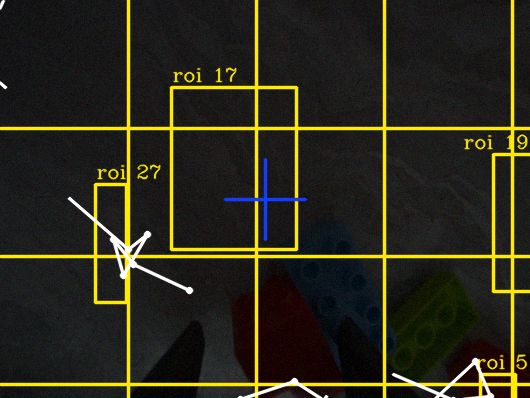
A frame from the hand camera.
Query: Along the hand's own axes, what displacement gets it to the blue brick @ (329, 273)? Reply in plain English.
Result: The move is 2.7 centimeters right, 2.0 centimeters up and 1.3 centimeters forward.
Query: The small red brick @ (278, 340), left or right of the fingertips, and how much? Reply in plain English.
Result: It's 0.4 centimeters right.
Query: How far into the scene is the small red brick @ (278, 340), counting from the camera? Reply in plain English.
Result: Its depth is about 8.1 centimeters.
